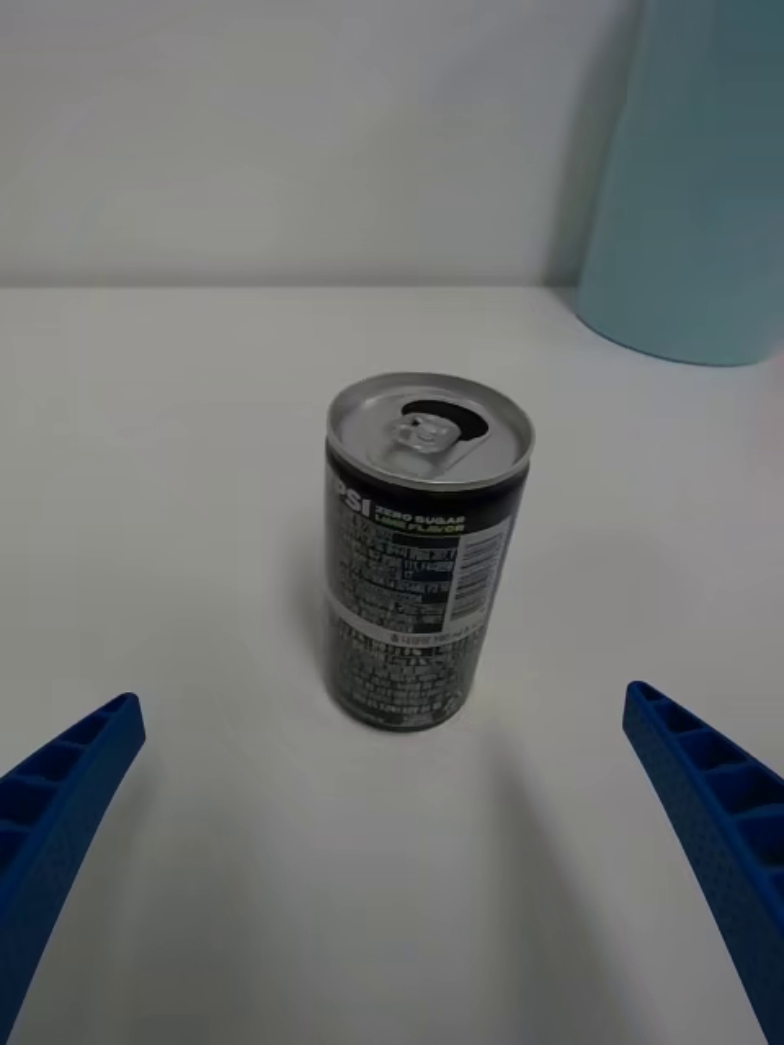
Question: What is the length of the can at [427, 554] at its widest or tallest, whichever is longer?
Answer: 10.6 centimeters

Question: How much jaw opening does the can at [427, 554] require?
Answer: 4.7 centimeters

Question: How far does the camera sit from the light blue bin at [694, 180]?
Answer: 37.7 centimeters

Question: Please tell me the depth of the can at [427, 554] as seen from the camera.
Answer: 15.2 centimeters

